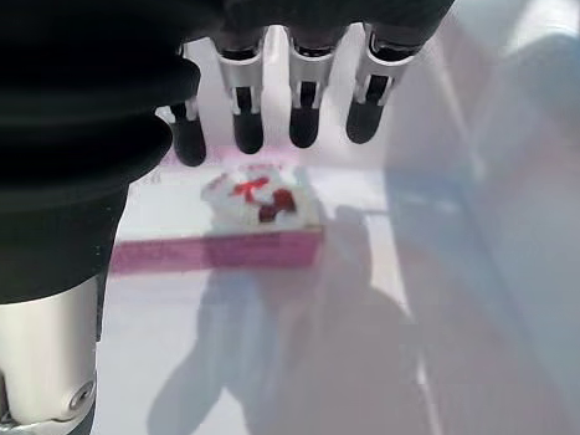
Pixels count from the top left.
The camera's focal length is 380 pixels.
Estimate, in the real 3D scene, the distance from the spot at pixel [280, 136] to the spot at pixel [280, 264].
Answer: approx. 91 mm
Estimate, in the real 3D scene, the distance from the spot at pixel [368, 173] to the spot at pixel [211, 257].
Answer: approx. 118 mm
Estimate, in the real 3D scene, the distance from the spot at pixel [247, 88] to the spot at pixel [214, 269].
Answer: approx. 109 mm
